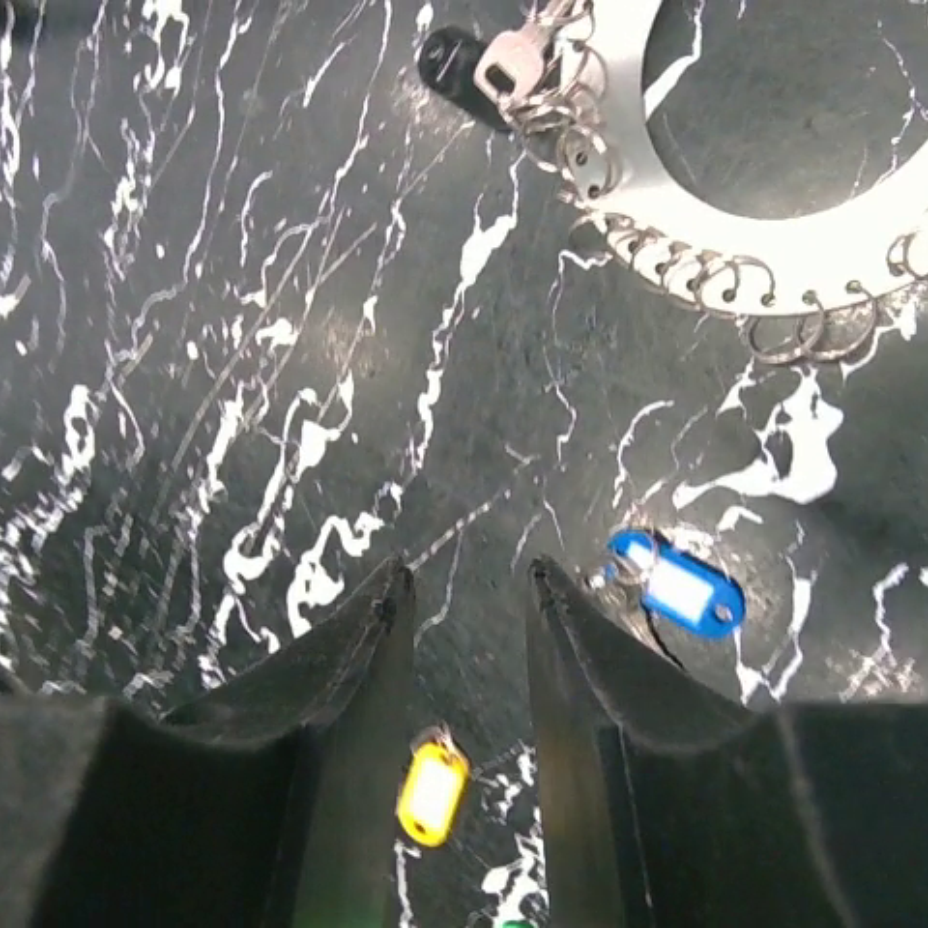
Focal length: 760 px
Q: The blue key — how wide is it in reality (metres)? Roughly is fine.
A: 0.02 m
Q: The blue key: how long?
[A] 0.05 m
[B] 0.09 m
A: A
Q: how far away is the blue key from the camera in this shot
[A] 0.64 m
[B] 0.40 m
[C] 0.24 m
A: C
